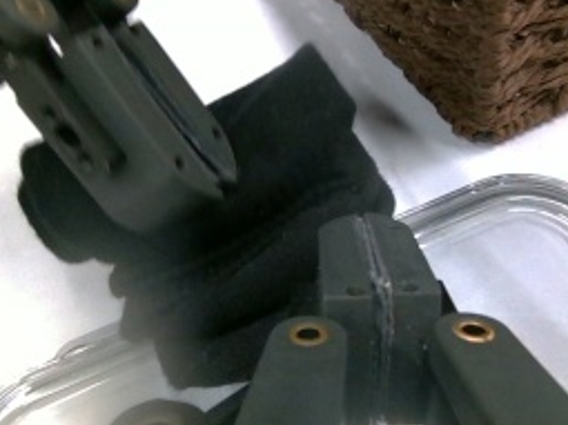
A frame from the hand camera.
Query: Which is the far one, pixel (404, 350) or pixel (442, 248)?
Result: pixel (442, 248)
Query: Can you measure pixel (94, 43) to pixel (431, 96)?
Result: roughly 0.119 m
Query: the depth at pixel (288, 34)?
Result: roughly 0.220 m
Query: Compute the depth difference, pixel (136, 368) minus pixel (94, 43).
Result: roughly 0.047 m
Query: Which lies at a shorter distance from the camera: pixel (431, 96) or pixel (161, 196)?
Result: pixel (161, 196)
